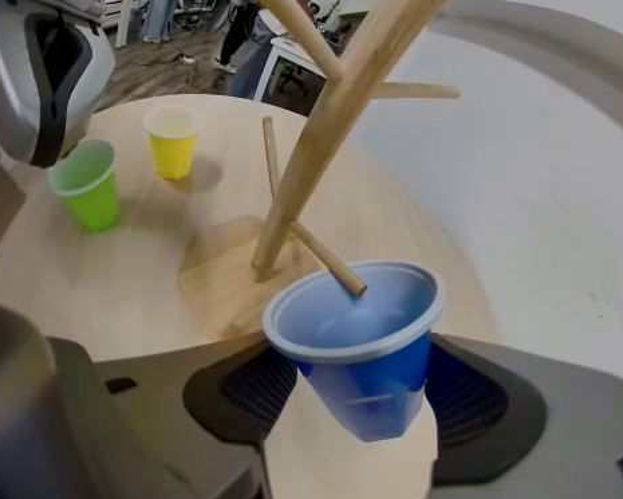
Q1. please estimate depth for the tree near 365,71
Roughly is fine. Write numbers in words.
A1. fifty-seven millimetres

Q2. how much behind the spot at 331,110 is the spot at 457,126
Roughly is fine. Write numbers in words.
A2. four hundred eighty-three millimetres

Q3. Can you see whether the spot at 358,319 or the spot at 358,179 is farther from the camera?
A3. the spot at 358,179

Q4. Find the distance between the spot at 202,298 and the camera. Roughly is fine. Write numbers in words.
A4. two hundred one millimetres

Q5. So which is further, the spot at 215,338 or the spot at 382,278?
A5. the spot at 215,338

